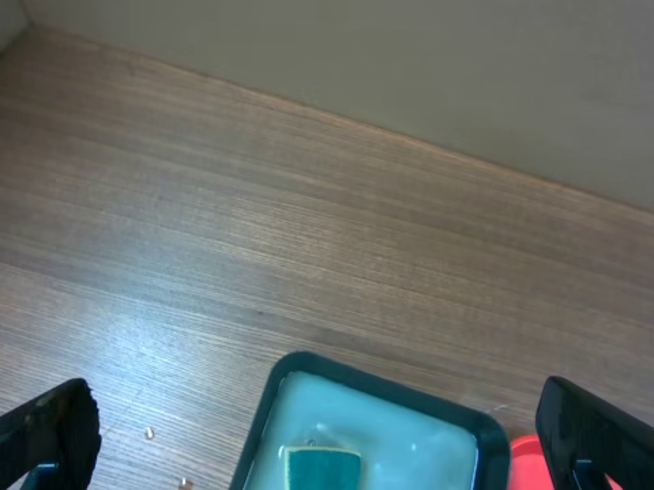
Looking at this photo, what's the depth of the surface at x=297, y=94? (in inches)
The surface at x=297, y=94 sits about 19.4 in away.

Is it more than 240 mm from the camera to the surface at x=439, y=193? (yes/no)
yes

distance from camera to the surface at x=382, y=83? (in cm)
About 44.6 cm from the camera.

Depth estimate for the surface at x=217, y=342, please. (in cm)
Around 37.6 cm.

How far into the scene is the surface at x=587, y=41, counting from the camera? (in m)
Maybe 0.351 m.

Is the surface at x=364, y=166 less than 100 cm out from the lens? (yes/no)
yes

